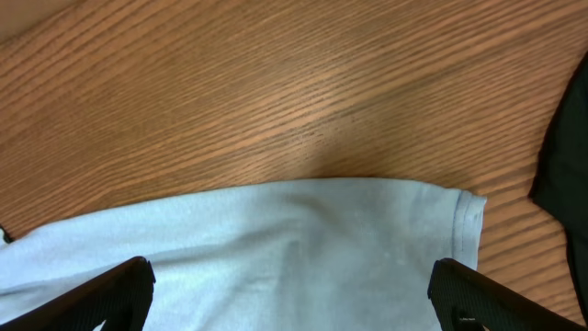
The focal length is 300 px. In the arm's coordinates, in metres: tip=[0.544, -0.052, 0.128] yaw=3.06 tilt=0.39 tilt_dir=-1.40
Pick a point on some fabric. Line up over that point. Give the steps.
Fabric: pixel (299, 254)
Going straight down, the gripper lands at: (309, 201)
Offset right in the picture ≈ -0.008 m
Offset up in the picture ≈ -0.040 m
Picture right, in the arm's axes = (cos(yaw), sin(yaw)) = (cos(3.06), sin(3.06)) = (-0.997, 0.082)
Picture up, in the arm's axes = (-sin(yaw), cos(yaw)) = (-0.082, -0.997)
Move = offset right × picture right + offset up × picture up = -0.008 × (-0.997, 0.082) + (-0.040) × (-0.082, -0.997) = (0.011, 0.039) m
New position = tip + move = (0.544, -0.052) + (0.011, 0.039) = (0.555, -0.013) m
Distance to move = √(0.011² + 0.039²) = 0.041 m
Already lined up (within 0.02 m)? 0.041 ≥ 0.02, so no
